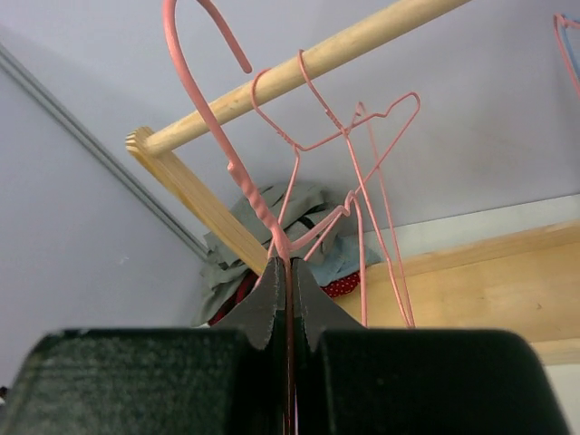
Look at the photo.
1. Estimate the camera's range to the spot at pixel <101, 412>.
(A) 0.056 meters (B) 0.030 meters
B
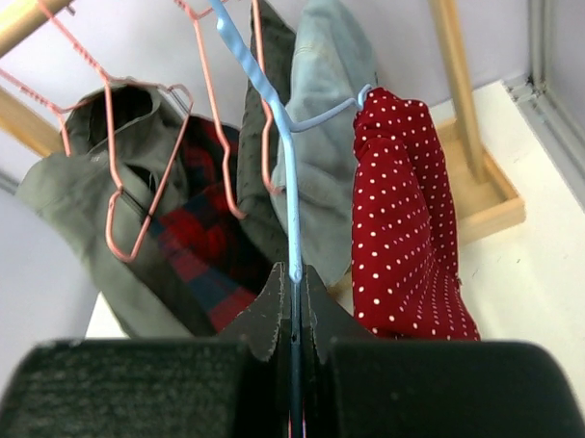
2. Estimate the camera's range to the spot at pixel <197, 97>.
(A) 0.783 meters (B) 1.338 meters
A
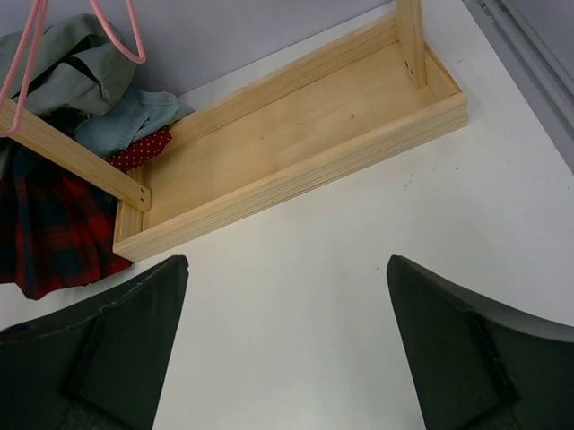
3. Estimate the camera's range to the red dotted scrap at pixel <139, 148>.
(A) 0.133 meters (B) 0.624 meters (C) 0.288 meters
B
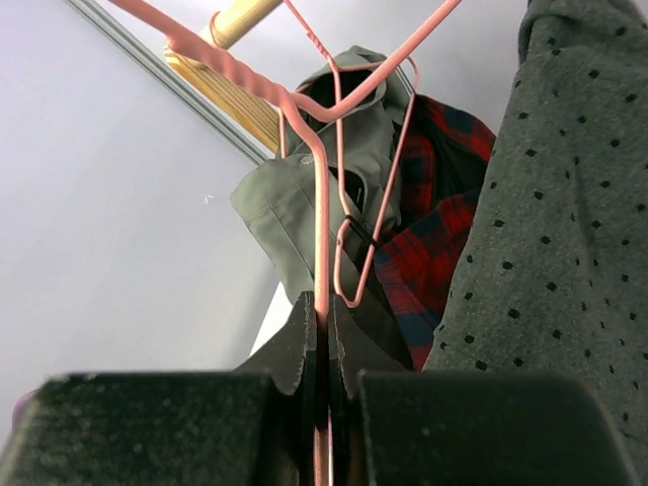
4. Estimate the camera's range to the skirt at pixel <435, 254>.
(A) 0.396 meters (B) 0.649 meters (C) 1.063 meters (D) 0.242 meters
A
